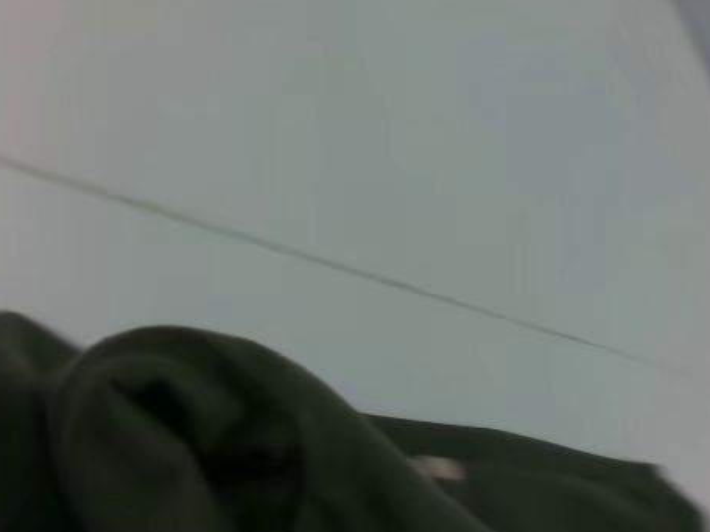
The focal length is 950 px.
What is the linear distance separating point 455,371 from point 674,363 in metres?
0.229

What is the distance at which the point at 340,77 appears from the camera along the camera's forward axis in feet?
1.757

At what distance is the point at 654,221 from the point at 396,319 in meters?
0.356

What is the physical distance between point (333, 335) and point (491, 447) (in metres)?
0.095

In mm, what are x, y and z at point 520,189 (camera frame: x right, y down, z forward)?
(105, -49, 614)

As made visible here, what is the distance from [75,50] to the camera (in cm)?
39.8

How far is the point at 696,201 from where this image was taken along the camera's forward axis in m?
0.822

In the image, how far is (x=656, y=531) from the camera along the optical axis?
0.495 m

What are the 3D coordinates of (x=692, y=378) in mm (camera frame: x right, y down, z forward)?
(216, 73, 630)

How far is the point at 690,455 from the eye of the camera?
22.49 inches

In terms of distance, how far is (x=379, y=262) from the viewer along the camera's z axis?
46.5 centimetres

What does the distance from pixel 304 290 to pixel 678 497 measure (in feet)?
0.838

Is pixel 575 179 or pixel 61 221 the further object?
pixel 575 179

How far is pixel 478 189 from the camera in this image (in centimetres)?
57.5

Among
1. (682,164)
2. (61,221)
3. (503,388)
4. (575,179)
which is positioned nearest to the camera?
(61,221)

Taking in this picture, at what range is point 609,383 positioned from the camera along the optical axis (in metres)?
0.553

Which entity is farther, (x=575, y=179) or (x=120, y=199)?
(x=575, y=179)
